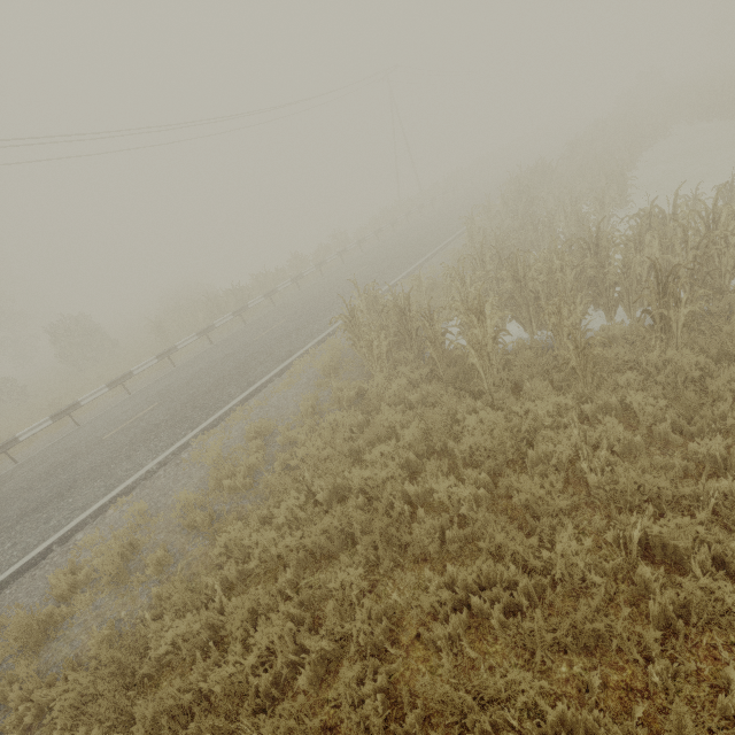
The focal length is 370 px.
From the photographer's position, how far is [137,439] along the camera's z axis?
10016mm

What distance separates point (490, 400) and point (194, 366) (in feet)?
38.9

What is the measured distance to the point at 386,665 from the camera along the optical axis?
3678mm

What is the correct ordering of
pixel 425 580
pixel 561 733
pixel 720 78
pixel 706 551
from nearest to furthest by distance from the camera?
pixel 561 733
pixel 706 551
pixel 425 580
pixel 720 78

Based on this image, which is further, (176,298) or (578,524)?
(176,298)

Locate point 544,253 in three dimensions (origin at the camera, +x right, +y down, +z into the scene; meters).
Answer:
(3.76, -2.42, 7.79)

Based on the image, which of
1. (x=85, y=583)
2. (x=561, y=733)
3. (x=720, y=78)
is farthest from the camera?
(x=720, y=78)

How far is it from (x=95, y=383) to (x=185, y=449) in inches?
488

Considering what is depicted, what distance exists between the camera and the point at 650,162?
2075 centimetres

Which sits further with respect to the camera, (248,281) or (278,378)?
(248,281)

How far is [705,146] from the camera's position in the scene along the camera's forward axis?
1912cm

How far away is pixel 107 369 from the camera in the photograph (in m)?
20.4

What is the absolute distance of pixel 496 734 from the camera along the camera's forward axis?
9.77 feet

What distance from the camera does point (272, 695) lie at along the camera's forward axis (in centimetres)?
373

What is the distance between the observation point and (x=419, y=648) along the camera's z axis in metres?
3.70

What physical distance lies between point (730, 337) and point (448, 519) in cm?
473

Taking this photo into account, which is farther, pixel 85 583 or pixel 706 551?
pixel 85 583

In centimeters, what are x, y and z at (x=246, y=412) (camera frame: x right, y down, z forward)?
(-315, 118, 955)

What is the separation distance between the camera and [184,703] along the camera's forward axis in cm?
368

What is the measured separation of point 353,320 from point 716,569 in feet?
23.3

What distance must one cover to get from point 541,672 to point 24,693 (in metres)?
5.87
